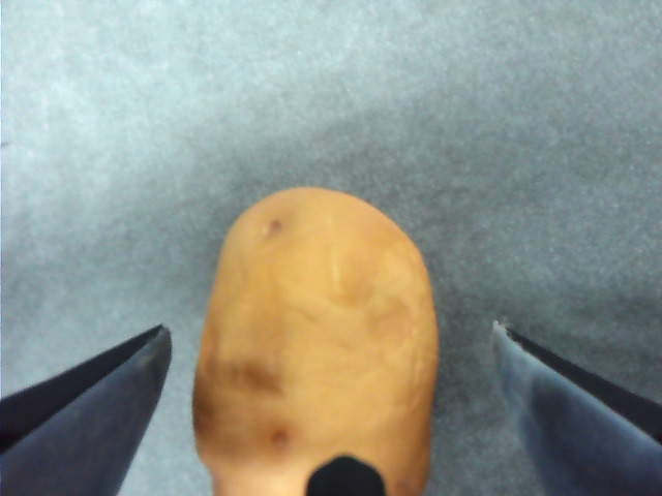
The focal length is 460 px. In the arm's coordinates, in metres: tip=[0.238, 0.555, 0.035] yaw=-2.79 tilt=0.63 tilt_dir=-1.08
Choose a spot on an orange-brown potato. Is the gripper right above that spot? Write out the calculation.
Orange-brown potato: at (322, 341)
Where the gripper would land: (338, 336)
Error right in the picture ≈ 0.001 m
Error up in the picture ≈ -0.004 m
Picture right, in the arm's axes = (cos(yaw), sin(yaw)) = (cos(-2.79), sin(-2.79)) = (-0.939, -0.344)
Picture up, in the arm's axes = (-sin(yaw), cos(yaw)) = (0.344, -0.939)
Move = error right × picture right + error up × picture up = 0.001 × (-0.939, -0.344) + (-0.004) × (0.344, -0.939) = (-0.002, 0.003) m
Target = tip + move = (0.238, 0.555) + (-0.002, 0.003) = (0.236, 0.558) m
Distance to move = √((-0.002)² + 0.003²) = 0.004 m
Lined up (within 0.02 m)? 0.004 < 0.02, so yes
